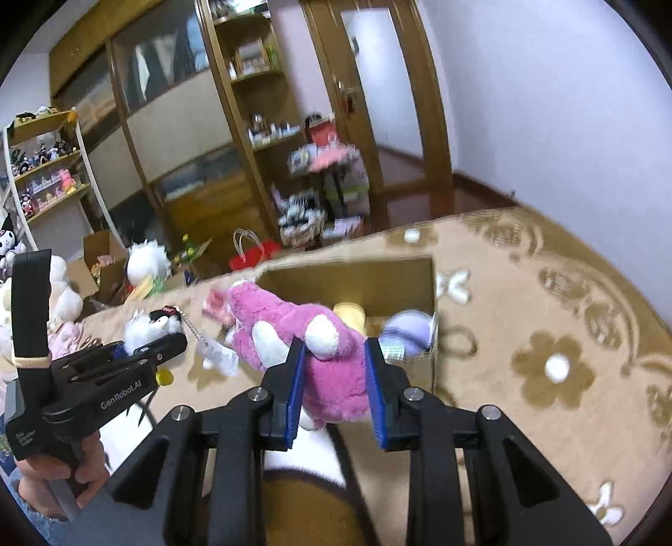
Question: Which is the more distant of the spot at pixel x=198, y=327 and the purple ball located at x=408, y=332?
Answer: The spot at pixel x=198, y=327

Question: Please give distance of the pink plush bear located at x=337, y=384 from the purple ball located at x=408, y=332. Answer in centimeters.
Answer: 19.3 cm

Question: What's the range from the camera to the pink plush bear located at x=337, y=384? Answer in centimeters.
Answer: 10.7 cm

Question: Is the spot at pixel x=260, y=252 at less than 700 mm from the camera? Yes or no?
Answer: No

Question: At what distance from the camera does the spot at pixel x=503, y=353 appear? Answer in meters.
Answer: 0.272 m

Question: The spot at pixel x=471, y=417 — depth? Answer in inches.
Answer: 2.6 in

